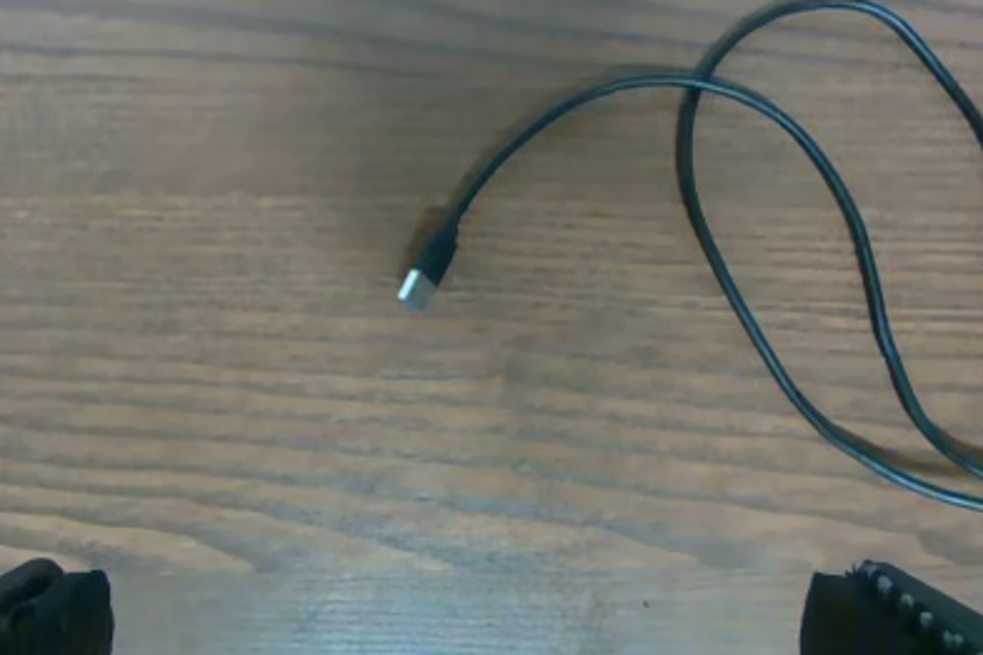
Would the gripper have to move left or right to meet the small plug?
left

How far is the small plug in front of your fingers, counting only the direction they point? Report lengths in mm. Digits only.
217

